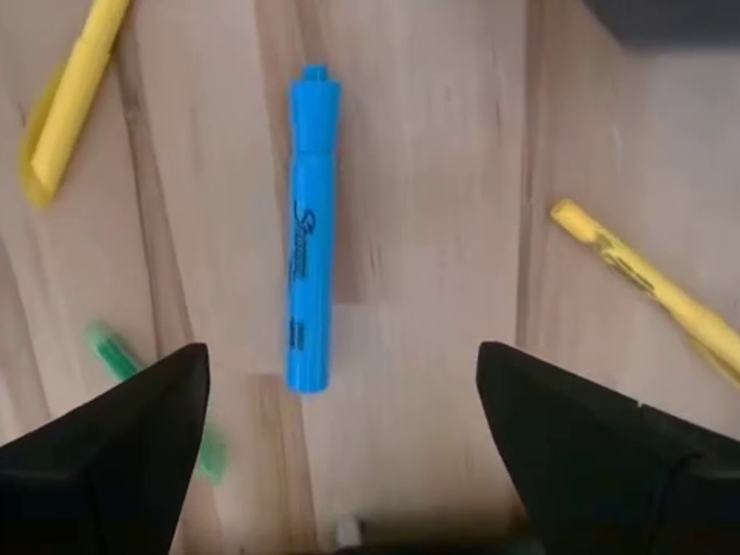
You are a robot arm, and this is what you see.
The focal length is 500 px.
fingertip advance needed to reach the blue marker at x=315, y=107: 8.5 centimetres
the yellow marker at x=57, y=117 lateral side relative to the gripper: left
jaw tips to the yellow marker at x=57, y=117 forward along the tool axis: 9.2 centimetres
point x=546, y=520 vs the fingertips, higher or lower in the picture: lower
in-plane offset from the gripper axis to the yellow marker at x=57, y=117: 9.9 centimetres left; 5.0 centimetres up
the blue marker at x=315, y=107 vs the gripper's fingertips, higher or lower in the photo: higher
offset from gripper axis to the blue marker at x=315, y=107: 0.6 centimetres left; 5.3 centimetres up
